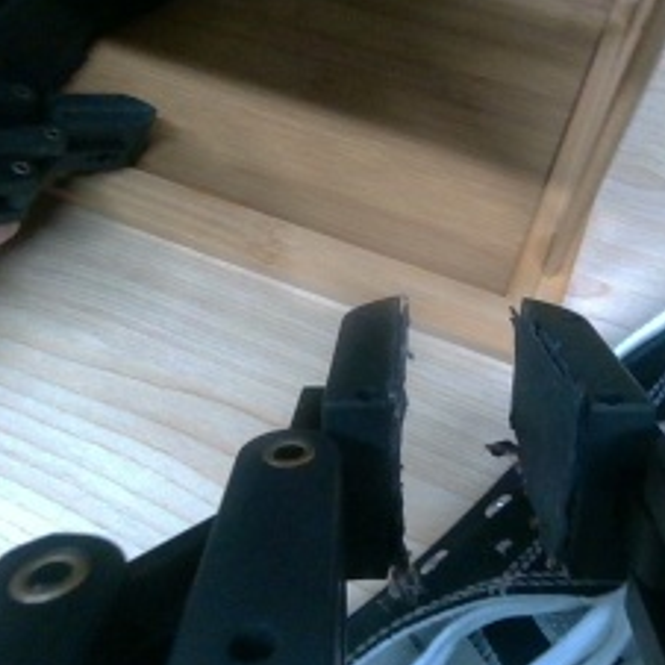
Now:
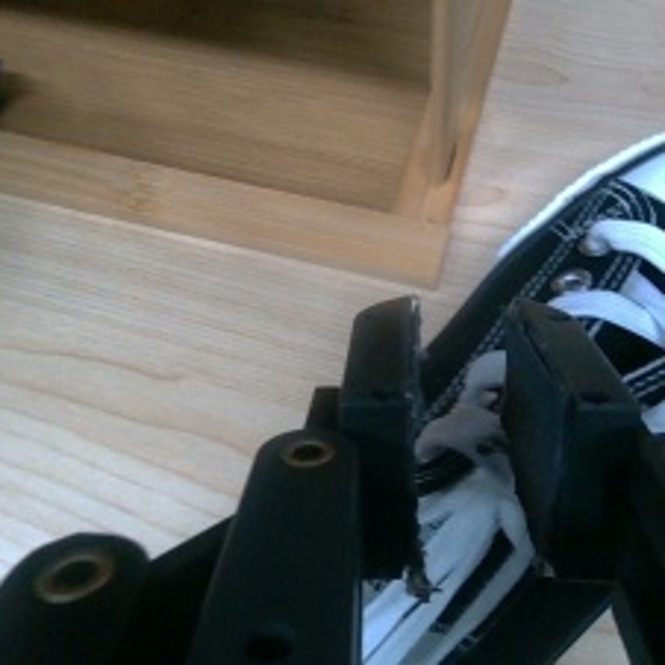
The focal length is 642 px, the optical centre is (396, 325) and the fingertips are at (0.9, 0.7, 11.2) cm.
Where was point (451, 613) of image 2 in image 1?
out of view
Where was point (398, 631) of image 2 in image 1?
out of view
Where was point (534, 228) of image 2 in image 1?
[649, 333]
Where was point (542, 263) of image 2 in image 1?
[663, 371]
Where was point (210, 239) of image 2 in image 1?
[332, 299]
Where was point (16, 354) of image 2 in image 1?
[142, 385]
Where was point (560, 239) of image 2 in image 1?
out of view
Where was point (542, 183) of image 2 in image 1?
[647, 284]
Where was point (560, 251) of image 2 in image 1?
out of view
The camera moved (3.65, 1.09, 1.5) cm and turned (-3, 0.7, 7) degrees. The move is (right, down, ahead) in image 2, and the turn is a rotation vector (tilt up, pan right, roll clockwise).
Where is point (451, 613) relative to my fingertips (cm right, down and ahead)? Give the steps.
Same point in image 1: out of view, so can't triangulate
Depth by eye ~ 12.8 cm
Right of the camera = (x - centre x) * depth / focal length = (451 - 396) * 12.8 / 642 = 1.1 cm
Down from the camera = (y - centre y) * depth / focal length = (613 - 325) * 12.8 / 642 = 5.7 cm
From the fingertips = (right, down, depth) - fingertips = (1.1, 5.7, 12.8) - (0.9, 0.7, 11.2) = (0.2, 5.0, 1.6) cm
Is that point where the fingertips would close? no
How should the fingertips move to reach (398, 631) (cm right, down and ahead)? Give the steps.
Same point in image 1: out of view, so can't triangulate
Depth by eye ~ 12.3 cm
Right of the camera = (x - centre x) * depth / focal length = (398 - 396) * 12.3 / 642 = 0.0 cm
Down from the camera = (y - centre y) * depth / focal length = (631 - 325) * 12.3 / 642 = 5.9 cm
From the fingertips = (right, down, depth) - fingertips = (0.0, 5.9, 12.3) - (0.9, 0.7, 11.2) = (-0.9, 5.2, 1.1) cm
Is that point where the fingertips would close? no
